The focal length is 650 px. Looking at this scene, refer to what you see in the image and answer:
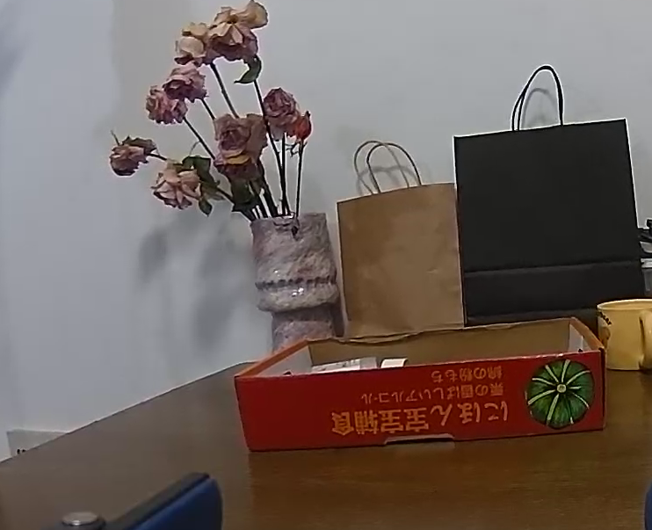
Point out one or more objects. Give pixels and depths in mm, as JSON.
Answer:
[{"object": "red box", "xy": [422, 400], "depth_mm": 539}]

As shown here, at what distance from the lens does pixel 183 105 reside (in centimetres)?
102.7

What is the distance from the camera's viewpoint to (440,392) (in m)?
0.534

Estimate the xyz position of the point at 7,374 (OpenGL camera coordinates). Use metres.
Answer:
(-0.801, -0.249, -1.474)

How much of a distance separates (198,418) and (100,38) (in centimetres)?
93.8

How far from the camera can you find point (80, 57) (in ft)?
4.369

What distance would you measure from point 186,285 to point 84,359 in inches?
13.11

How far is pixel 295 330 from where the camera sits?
1031 millimetres

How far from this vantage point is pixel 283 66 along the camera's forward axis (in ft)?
3.726

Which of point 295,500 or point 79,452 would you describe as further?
point 79,452

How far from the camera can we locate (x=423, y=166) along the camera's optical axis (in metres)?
1.043

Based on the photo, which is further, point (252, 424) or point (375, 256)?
point (375, 256)

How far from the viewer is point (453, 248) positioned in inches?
37.75

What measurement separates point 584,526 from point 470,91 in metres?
0.801

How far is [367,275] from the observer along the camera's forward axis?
1031 millimetres

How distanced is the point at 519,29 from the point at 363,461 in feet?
2.475

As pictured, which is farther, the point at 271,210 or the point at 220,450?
the point at 271,210

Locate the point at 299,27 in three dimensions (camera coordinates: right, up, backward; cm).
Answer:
(-5.8, 42.4, -112.1)
